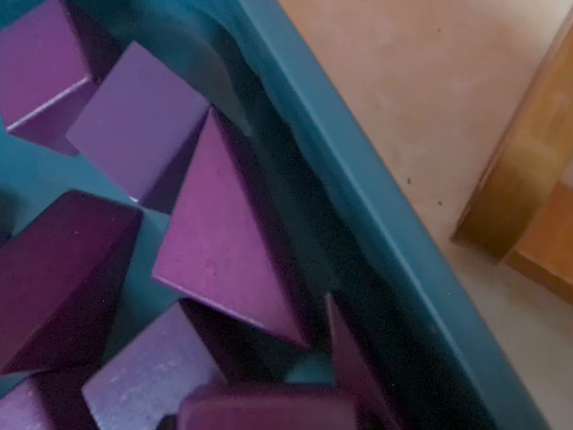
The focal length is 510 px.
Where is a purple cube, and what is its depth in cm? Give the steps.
Location: (50, 57)
Edges: (13, 134), (70, 3)
Size in the image = √((70 - 13)² + (134 - 3)²) = 143 px
Actual size ≈ 3.7 cm
Depth = focal length · actual size / size in the image = 510 · 3.7 / 143 = 13.2 cm
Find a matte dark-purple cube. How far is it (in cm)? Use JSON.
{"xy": [181, 355], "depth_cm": 11.3}
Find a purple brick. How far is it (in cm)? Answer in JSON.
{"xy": [25, 318], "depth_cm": 12.6}
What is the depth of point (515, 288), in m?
0.128
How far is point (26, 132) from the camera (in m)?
0.141
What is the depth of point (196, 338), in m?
0.113
